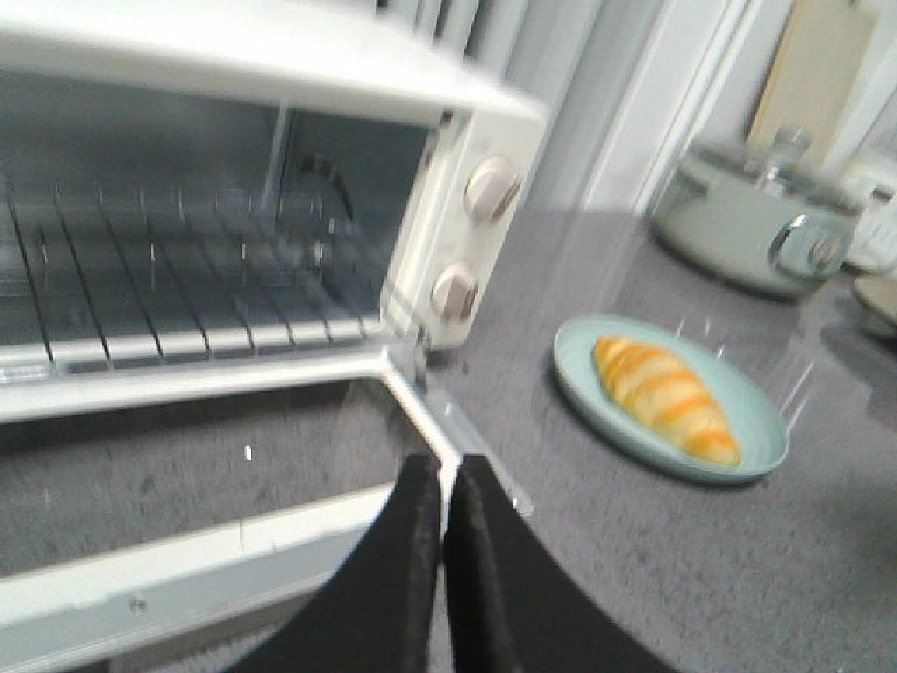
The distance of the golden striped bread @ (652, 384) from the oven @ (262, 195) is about 351 millimetres.
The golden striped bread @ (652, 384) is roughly 58 millimetres across.
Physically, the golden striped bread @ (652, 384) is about 143 millimetres in length.
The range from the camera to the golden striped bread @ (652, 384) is 546 millimetres.
